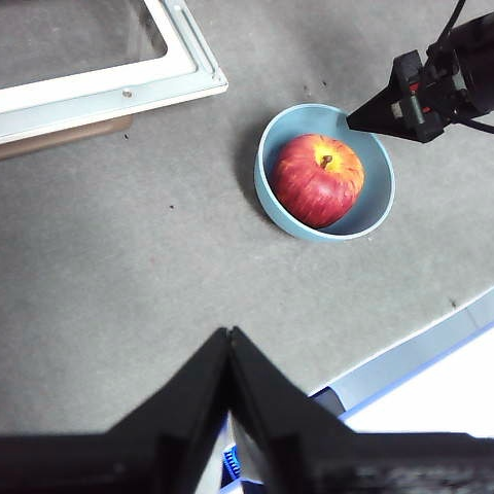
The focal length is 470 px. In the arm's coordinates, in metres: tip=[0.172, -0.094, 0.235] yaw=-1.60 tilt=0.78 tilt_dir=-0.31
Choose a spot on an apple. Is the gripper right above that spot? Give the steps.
Apple: at (317, 179)
Where the gripper would land: (146, 408)
Gap right in the picture ~ 0.117 m
Gap up in the picture ~ 0.167 m
Picture right, in the arm's axes = (cos(yaw), sin(yaw)) = (cos(-1.60), sin(-1.60)) = (-0.029, -1.000)
Picture up, in the arm's axes = (-sin(yaw), cos(yaw)) = (1.000, -0.029)
Move = gap right * picture right + gap up * picture up = 0.117 * (-0.029, -1.000) + 0.167 * (1.000, -0.029) = (0.164, -0.122) m
New position = tip + move = (0.172, -0.094) + (0.164, -0.122) = (0.336, -0.216) m
Length of the move = sqrt(0.164**2 + (-0.122)**2) = 0.204 m
Lined up (within 0.02 m)? 0.204 >= 0.02, so no
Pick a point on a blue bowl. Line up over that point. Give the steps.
Blue bowl: at (304, 118)
Where the gripper would land: (146, 408)
Gap right in the picture ~ 0.117 m
Gap up in the picture ~ 0.235 m
Picture right, in the arm's axes = (cos(yaw), sin(yaw)) = (cos(-1.60), sin(-1.60)) = (-0.029, -1.000)
Picture up, in the arm's axes = (-sin(yaw), cos(yaw)) = (1.000, -0.029)
Move = gap right * picture right + gap up * picture up = 0.117 * (-0.029, -1.000) + 0.235 * (1.000, -0.029) = (0.232, -0.124) m
New position = tip + move = (0.172, -0.094) + (0.232, -0.124) = (0.404, -0.218) m
Length of the move = sqrt(0.232**2 + (-0.124)**2) = 0.263 m
Lined up already (within 0.02 m)? 0.263 >= 0.02, so no
